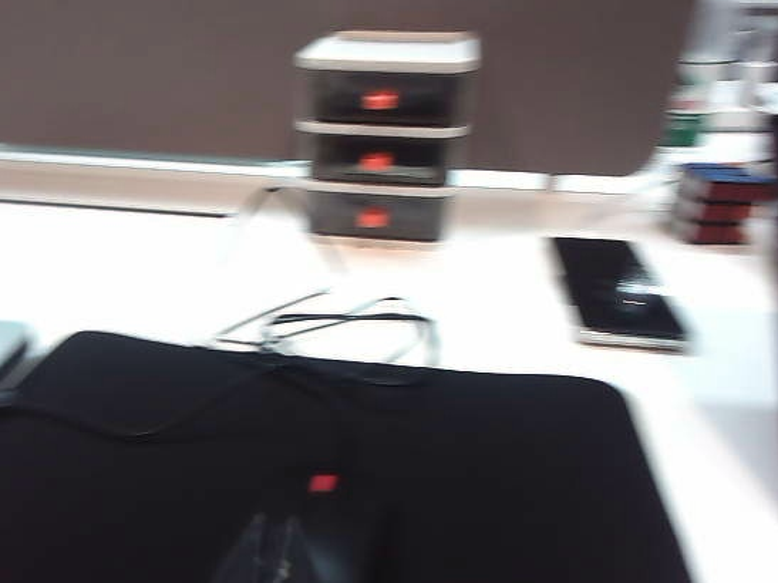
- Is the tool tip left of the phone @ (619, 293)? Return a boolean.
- true
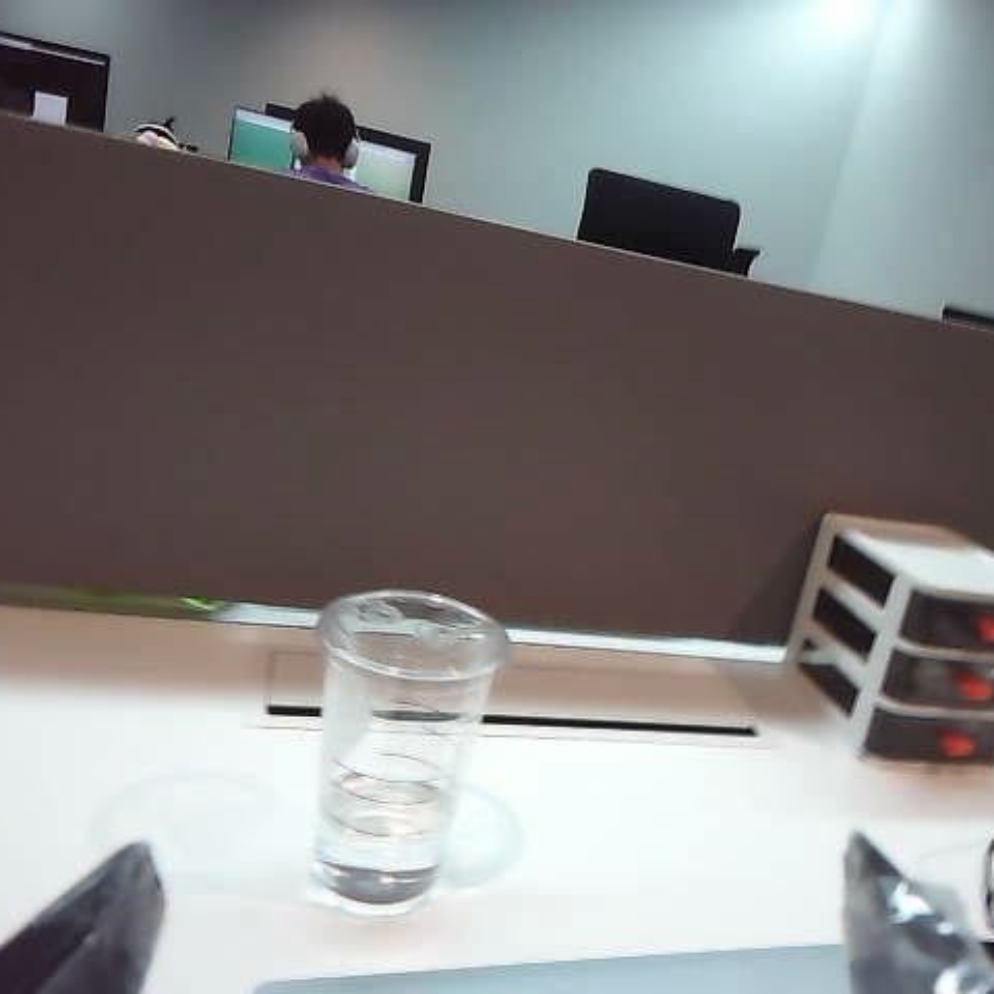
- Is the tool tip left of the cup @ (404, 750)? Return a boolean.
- false
